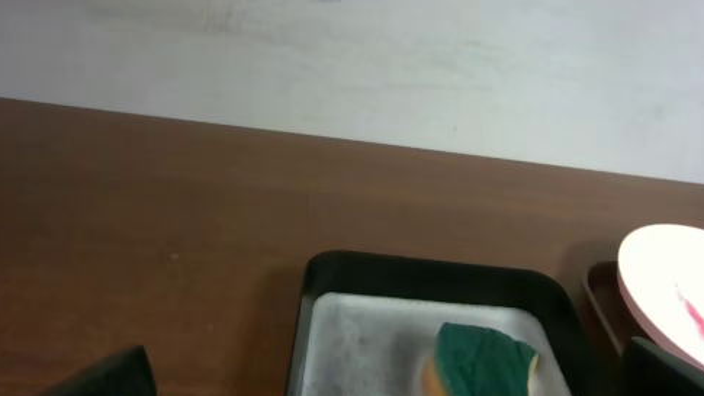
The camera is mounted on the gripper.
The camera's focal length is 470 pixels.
Verify: pixel (70,15) has smaller depth from the camera than pixel (633,321). Return a boolean.
Answer: false
Is pixel (494,382) located more distant from the camera compared to pixel (243,135)? Return a boolean.
Answer: false
Is pixel (228,41) at less than 10 in from the camera? Return a boolean.
Answer: false
How far is pixel (633,321) away from pixel (494,382)? Use a full sentence.
Answer: A straight line from pixel (633,321) to pixel (494,382) would be 6.5 in long.
Need the closer of pixel (102,166) and pixel (347,353) to the camera. Use a full sentence.
Answer: Comparing pixel (102,166) with pixel (347,353), the nearer to the camera is pixel (347,353).
